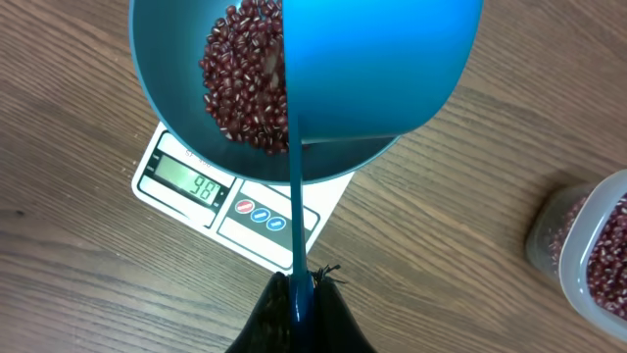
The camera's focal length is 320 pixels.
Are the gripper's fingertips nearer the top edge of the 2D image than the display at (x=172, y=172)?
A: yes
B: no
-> B
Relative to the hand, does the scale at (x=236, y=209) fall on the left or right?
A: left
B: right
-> A
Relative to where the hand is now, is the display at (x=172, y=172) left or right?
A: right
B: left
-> B
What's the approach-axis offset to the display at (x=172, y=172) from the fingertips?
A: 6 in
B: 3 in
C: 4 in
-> A
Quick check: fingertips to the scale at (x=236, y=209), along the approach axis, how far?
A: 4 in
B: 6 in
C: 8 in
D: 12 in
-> B
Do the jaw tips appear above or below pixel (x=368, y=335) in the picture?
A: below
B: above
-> B
